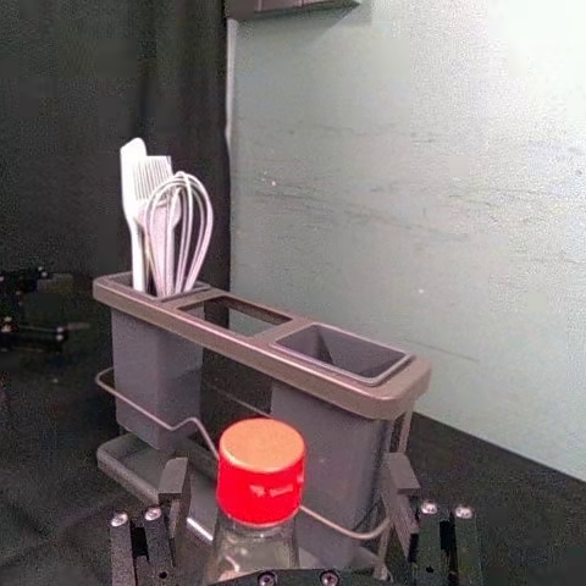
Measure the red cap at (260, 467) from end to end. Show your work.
Real size ≈ 3.4 cm
Edge pixels: (258, 524), (263, 419)
Size in pixels = √((263 − 258)² + (524 − 419)²) = 105 px
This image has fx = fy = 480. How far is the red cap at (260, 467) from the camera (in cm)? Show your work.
Distance = focal length × real size ÷ size in pixels = 480 × 3.4 ÷ 105 = 15.5 cm
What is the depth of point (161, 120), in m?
0.90
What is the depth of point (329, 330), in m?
0.28
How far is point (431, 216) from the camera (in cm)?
74.0
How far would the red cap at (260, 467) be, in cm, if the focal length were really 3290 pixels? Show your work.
Distance = focal length × real size ÷ size in pixels = 3290 × 3.4 ÷ 105 = 106.5 cm
